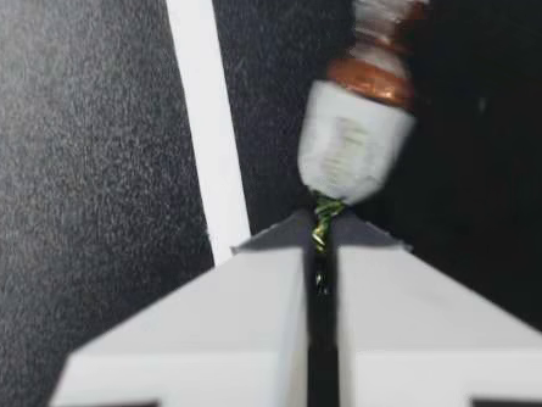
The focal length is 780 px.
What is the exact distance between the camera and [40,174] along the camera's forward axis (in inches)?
6.36

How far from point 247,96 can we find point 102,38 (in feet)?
0.100

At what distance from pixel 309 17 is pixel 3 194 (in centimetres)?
7.2

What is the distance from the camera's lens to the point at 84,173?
0.161 m

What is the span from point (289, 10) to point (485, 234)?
0.192 feet

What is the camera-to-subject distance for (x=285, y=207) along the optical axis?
6.16 inches

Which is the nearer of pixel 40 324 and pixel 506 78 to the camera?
pixel 506 78

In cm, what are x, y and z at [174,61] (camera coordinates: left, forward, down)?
(1.9, 15.5, -2.8)

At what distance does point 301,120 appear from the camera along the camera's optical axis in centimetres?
15.4

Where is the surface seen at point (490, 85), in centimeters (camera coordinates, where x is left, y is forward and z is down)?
(-4.2, 14.8, -2.3)

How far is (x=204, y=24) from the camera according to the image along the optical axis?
152 millimetres

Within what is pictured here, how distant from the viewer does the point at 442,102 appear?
150mm

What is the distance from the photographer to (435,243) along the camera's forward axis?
15.5 centimetres

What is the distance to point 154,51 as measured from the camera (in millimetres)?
155
